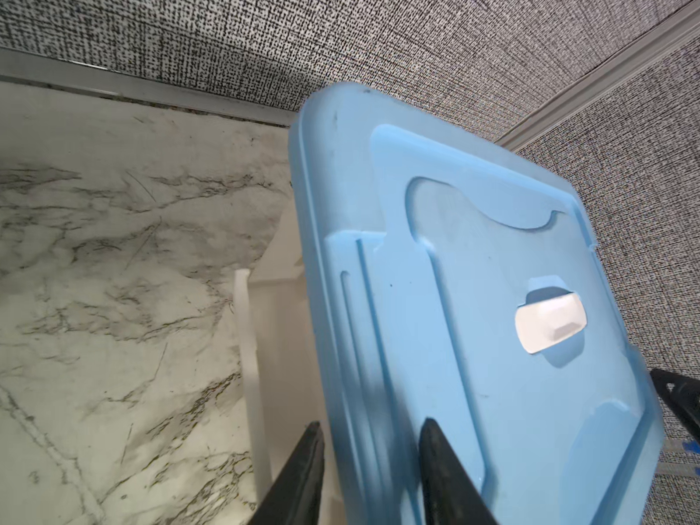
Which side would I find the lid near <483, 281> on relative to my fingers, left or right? right
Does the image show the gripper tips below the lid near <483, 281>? yes
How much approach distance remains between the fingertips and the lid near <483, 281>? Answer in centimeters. 7.8 centimeters
